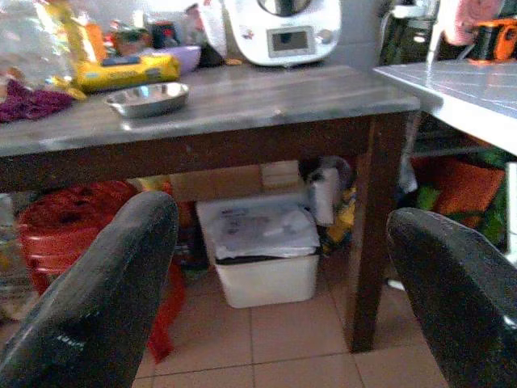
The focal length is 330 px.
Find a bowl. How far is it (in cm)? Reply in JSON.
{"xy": [132, 97], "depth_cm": 62.0}
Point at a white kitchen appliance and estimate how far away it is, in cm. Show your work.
Pixel: (277, 32)
Edges: (233, 33), (339, 33)
Size in pixels = 339 - 233 = 106 px
True size ≈ 27.3 cm
Distance from the camera = focal length · true size / size in pixels = 330 · 27.3 / 106 = 85.0 cm
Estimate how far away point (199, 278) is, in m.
1.19
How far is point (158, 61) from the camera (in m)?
0.78
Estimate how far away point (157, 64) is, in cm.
77.7
